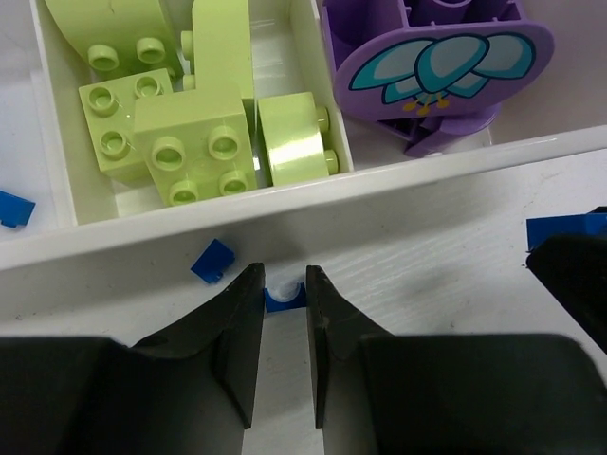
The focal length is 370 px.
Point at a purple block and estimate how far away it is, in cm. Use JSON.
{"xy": [410, 59], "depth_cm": 9.9}
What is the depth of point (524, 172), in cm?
17.4
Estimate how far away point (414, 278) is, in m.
0.163
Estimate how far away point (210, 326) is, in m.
0.085
